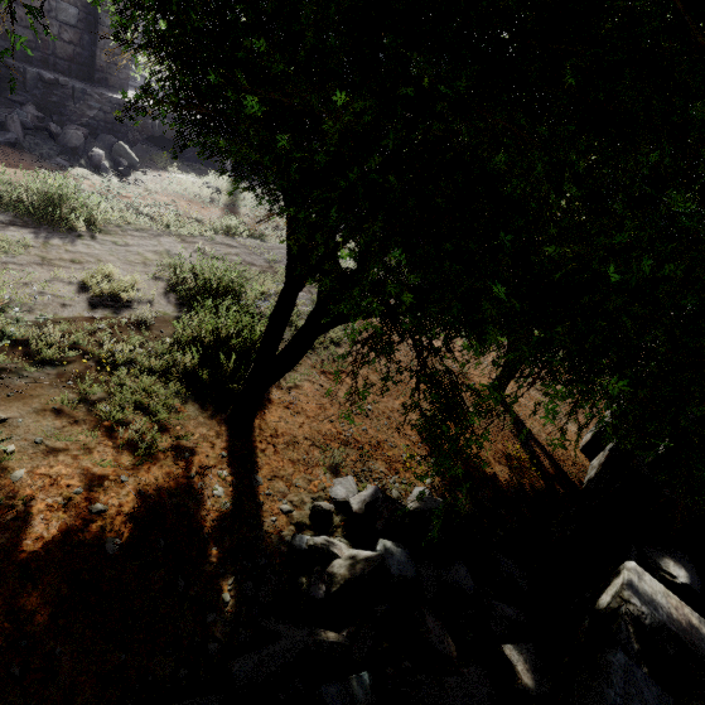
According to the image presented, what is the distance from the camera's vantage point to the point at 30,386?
14.3 feet

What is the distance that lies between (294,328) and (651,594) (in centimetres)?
659

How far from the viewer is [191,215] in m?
11.3

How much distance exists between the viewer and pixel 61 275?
6.11 m

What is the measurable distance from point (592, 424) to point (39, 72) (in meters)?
18.3

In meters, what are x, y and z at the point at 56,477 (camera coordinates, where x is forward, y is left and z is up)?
(3.69, 2.80, -1.18)

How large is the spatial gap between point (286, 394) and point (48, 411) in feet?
10.2

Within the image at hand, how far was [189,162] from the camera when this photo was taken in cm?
1581

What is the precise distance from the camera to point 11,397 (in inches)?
163

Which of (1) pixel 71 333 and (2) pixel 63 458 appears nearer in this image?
(2) pixel 63 458

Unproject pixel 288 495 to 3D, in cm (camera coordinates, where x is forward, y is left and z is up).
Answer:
(476, 77, -168)

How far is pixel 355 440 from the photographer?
6.13 meters

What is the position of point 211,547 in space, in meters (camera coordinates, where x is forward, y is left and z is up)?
(3.82, 1.36, -1.87)

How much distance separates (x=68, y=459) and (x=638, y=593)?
5.29 meters

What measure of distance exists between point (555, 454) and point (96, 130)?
15.6 metres

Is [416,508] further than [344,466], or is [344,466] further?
[344,466]

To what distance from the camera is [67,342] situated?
200 inches

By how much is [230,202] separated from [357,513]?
1190cm

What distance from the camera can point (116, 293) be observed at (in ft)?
20.9

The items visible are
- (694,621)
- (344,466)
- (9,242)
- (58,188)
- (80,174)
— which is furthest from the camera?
(80,174)

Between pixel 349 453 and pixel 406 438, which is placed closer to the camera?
pixel 349 453

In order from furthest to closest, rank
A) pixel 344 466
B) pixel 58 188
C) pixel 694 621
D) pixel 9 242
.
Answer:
pixel 58 188, pixel 9 242, pixel 344 466, pixel 694 621

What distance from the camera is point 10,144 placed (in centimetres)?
980
